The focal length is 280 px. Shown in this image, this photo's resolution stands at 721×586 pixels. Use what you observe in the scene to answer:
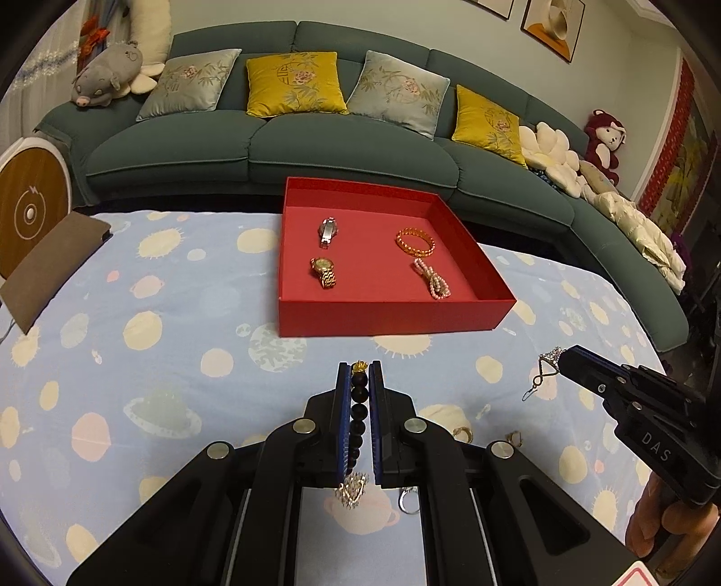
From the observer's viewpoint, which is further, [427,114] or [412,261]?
[427,114]

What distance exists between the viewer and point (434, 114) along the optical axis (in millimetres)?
1019

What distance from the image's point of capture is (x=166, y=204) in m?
0.909

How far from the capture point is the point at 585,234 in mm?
943

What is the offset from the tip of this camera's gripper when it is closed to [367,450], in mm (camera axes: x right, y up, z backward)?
(4, -74, -57)

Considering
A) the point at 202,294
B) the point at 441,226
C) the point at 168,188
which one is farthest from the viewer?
the point at 168,188

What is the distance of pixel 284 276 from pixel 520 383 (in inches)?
10.99

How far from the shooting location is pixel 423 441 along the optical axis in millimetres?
65

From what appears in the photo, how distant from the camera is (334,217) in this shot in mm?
391

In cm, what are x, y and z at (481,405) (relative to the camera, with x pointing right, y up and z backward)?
(11.1, -9.5, -23.0)

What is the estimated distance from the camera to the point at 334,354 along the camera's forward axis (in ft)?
0.783

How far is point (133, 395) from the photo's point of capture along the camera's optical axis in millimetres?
162

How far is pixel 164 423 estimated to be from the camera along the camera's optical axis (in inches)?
6.22

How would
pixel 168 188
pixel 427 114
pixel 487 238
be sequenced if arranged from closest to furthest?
pixel 168 188 < pixel 427 114 < pixel 487 238

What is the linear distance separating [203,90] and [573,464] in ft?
4.829

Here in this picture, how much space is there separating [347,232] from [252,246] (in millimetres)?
129

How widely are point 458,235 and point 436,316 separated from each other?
16.9 centimetres

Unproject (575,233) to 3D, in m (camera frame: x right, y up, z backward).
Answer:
(0.994, 0.325, -0.991)

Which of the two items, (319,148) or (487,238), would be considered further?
(487,238)

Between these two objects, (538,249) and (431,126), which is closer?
(431,126)

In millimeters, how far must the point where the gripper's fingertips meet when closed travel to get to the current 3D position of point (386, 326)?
125

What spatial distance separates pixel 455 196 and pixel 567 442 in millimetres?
883

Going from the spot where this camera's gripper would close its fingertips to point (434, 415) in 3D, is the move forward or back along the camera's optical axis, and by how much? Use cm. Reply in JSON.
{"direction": "forward", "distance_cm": 8.5}

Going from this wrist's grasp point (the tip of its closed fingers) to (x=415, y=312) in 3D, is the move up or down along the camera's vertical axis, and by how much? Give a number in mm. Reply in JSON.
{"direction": "up", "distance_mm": 27}

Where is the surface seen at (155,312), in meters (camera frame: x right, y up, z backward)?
(-0.203, -0.009, -0.220)

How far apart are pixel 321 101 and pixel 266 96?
22.6 cm

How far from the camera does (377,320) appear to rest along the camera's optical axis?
0.243 m
